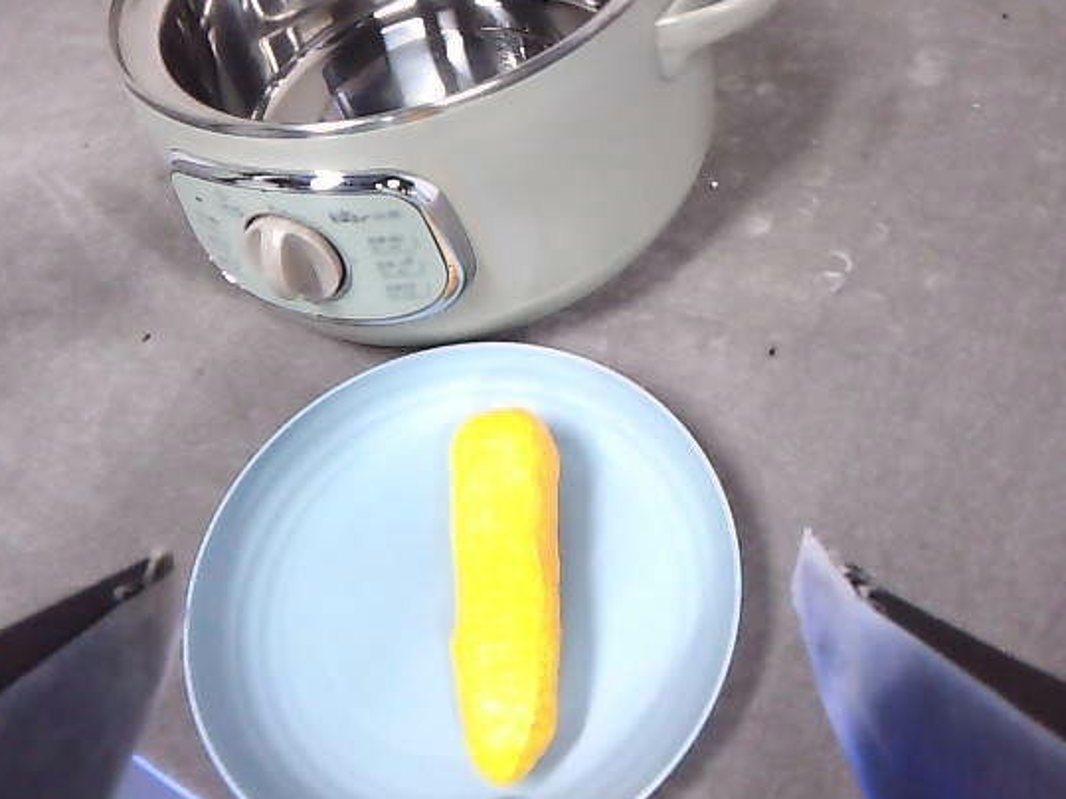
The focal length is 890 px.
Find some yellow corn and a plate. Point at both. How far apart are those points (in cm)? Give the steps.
Yellow corn: at (505, 457), depth ≈ 32.0 cm
Plate: at (319, 604), depth ≈ 34.1 cm
Difference across the image ≈ 9.1 cm
Depth difference = 34.1 - 32.0 = 2.1 cm
Straight-line distance = √(difference across the image² + depth difference²) = √(9.1² + 2.1²) = 9.3 cm
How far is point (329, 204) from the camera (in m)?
0.312
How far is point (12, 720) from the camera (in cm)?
7.6
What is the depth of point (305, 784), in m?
0.055
